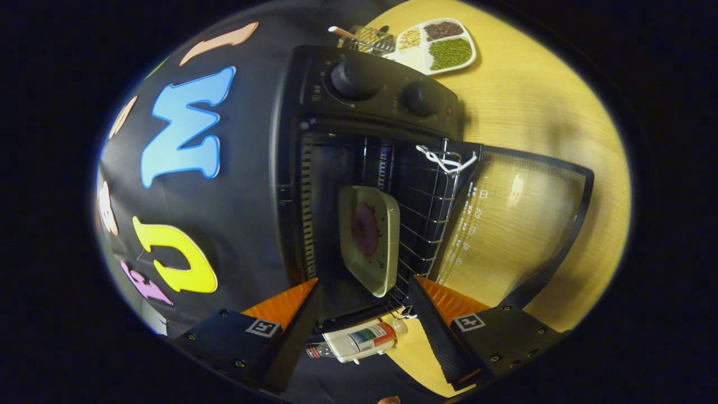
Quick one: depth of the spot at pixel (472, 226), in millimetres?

160mm

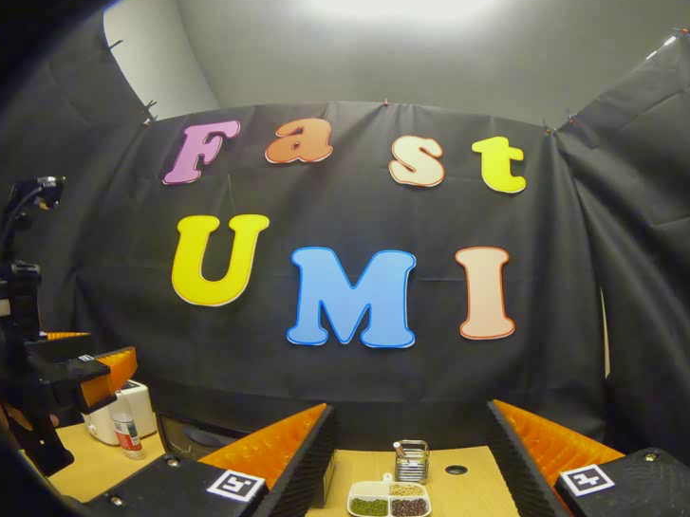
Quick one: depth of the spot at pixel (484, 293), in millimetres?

735mm

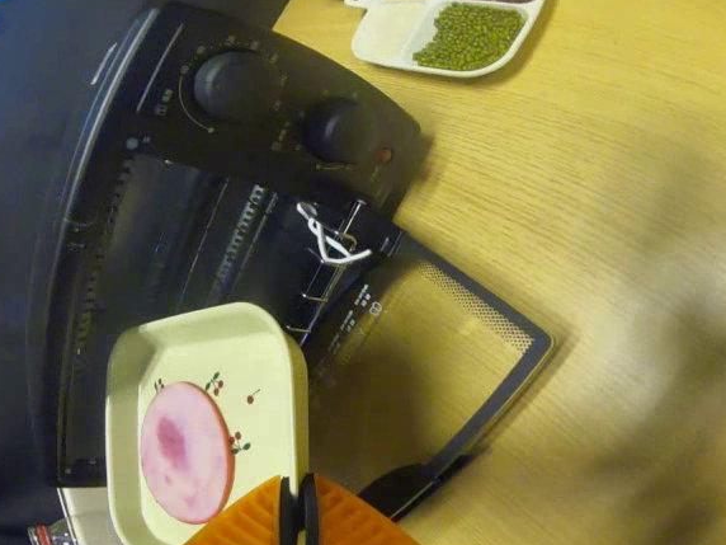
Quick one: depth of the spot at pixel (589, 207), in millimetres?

180mm

